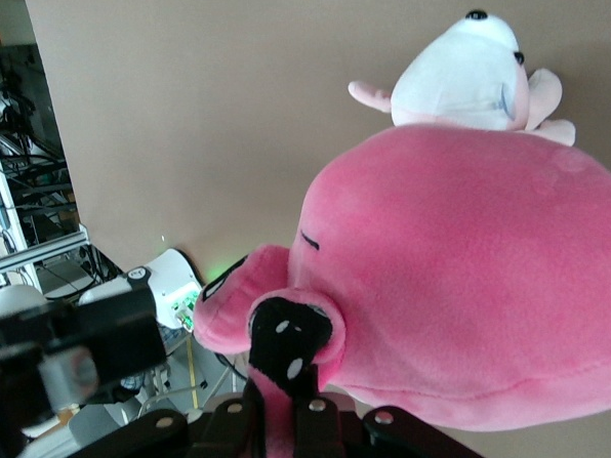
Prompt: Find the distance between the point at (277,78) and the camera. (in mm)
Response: Depth: 598 millimeters.

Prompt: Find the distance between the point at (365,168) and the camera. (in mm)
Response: Depth: 185 millimeters.

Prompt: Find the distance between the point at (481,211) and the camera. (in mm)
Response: Depth: 160 millimeters.

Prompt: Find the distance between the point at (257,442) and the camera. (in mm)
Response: Depth: 120 millimeters.

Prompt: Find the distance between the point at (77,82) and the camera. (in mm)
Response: Depth: 1064 millimeters.

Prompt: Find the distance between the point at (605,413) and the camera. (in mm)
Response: Depth: 445 millimeters.

